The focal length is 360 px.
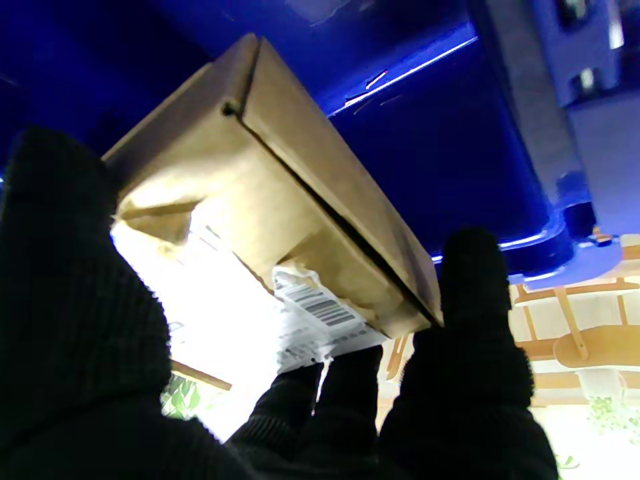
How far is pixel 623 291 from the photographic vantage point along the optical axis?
19.69 inches

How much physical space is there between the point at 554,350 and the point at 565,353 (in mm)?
13

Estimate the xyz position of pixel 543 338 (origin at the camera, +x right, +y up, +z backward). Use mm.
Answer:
(325, -143, -518)

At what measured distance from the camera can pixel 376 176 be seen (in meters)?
0.225

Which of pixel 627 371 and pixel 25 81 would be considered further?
pixel 627 371

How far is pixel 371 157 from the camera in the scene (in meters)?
0.235

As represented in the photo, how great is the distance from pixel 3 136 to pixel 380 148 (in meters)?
0.186

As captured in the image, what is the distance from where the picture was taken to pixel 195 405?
0.656m

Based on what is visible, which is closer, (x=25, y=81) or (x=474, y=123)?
(x=25, y=81)

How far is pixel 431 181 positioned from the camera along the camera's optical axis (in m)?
0.198

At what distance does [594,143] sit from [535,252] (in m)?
0.088

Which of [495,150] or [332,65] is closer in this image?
[495,150]

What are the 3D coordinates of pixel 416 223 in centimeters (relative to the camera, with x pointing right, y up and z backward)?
(5.1, 0.9, -19.4)

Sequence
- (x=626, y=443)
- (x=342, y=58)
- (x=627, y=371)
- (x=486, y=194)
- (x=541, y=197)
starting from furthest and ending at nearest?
(x=627, y=371) → (x=626, y=443) → (x=342, y=58) → (x=486, y=194) → (x=541, y=197)

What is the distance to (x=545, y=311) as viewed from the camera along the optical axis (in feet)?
1.764

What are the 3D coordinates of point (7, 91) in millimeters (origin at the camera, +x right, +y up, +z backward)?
(-125, 59, -147)

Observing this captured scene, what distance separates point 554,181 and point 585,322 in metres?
0.509

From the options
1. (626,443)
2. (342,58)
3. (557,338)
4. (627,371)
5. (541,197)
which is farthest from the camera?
(557,338)

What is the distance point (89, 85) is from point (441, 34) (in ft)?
0.612

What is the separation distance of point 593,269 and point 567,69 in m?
0.108

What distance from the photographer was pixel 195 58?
226 mm

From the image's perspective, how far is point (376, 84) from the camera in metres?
0.244

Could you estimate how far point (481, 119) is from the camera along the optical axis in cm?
19.1
